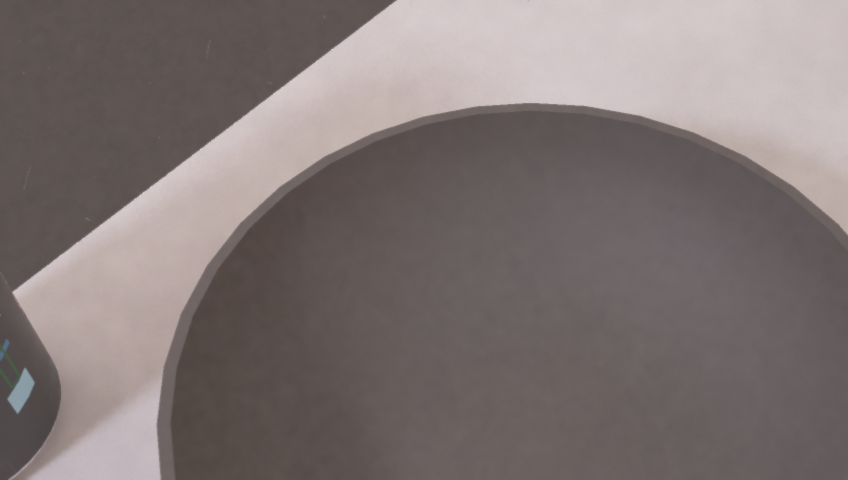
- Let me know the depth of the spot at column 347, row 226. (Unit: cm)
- about 28.6 centimetres
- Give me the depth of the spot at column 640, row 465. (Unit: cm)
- about 26.5 centimetres
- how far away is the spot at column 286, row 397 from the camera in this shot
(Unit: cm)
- about 26.8 centimetres
